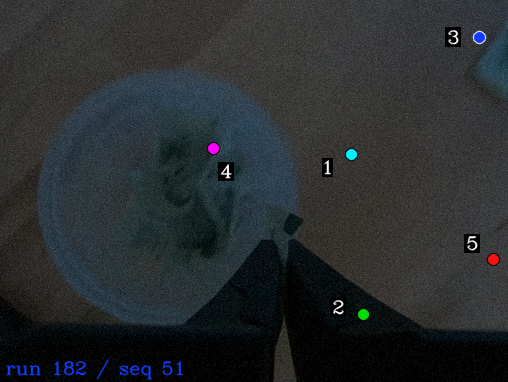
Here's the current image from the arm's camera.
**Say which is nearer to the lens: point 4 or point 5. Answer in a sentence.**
I'd say point 4.

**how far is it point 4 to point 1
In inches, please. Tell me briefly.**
Best guess: 4.3 in.

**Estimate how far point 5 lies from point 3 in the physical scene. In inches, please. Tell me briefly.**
6.2 in

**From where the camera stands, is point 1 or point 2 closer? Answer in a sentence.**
The closer one is point 2.

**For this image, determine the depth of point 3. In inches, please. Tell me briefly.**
About 9.7 in from the camera.

